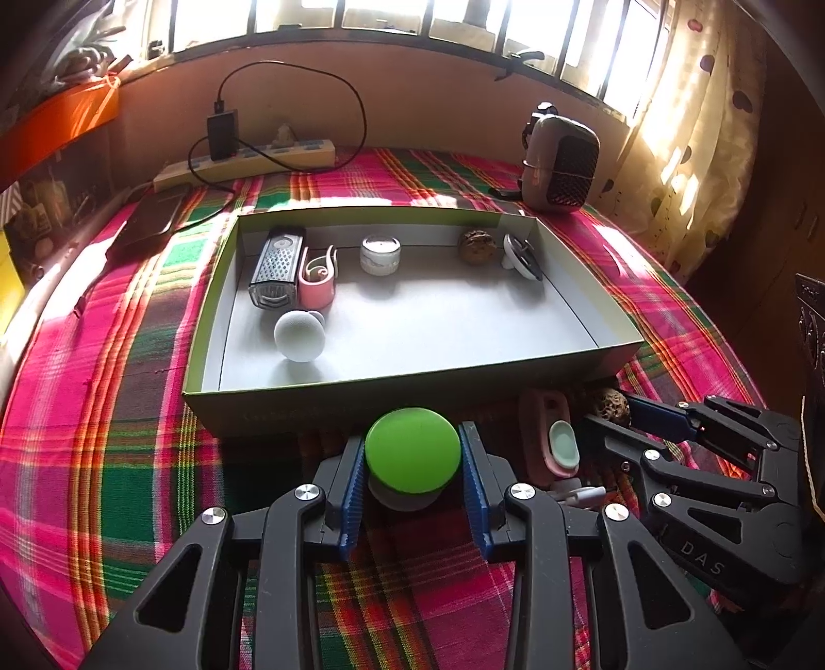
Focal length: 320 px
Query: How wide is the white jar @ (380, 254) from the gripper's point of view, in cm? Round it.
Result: Around 3 cm across.
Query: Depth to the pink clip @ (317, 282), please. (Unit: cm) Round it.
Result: Estimated at 18 cm.
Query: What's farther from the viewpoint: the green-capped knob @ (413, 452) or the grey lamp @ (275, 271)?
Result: It would be the grey lamp.
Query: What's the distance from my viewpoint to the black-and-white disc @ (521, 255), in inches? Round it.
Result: I'd estimate 9 in.
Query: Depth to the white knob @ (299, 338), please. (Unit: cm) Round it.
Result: The camera is 14 cm from the white knob @ (299, 338).
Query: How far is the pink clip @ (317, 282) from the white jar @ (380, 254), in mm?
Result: Estimated: 45 mm.
